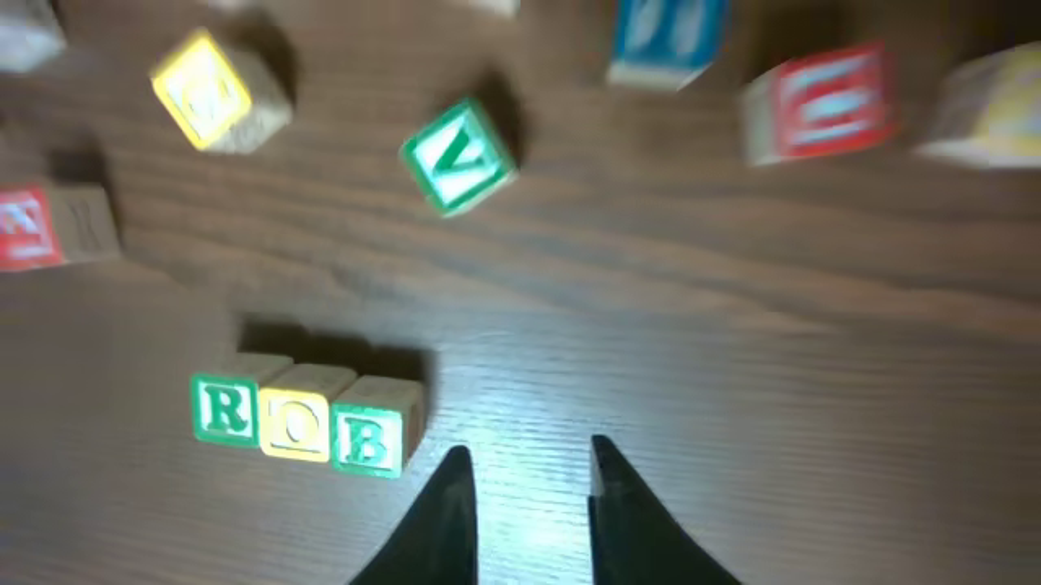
(1) Scanning the photo from top to bottom, which of the yellow-faced wooden cube at (x=298, y=395) or the red-lettered wooden cube at (x=818, y=112) would you reach last?
Solution: The yellow-faced wooden cube
(2) A sideways reach starts at the green block at (x=457, y=156) and ends at the yellow-faced wooden cube at (x=298, y=395). Which image direction is that, right or left?
Solution: Left
(3) If I want a cropped picture showing the green block at (x=457, y=156) without the red-lettered wooden cube at (x=818, y=112), should I cut from the left or right side?
Solution: Right
